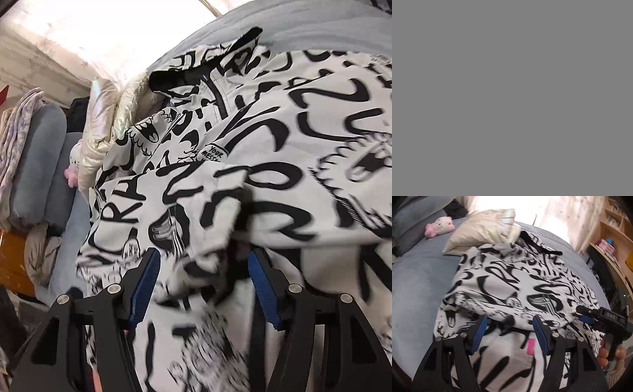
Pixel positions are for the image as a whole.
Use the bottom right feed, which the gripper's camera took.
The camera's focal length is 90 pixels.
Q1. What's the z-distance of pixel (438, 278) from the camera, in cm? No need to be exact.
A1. 25 centimeters.

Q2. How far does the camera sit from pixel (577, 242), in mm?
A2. 1257 millimeters.

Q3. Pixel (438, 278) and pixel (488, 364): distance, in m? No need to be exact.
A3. 0.30 meters.

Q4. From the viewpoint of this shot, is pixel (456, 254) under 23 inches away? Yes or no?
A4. Yes.

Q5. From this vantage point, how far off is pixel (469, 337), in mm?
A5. 73 millimeters.

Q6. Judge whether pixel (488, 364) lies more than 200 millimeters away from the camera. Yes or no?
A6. No.

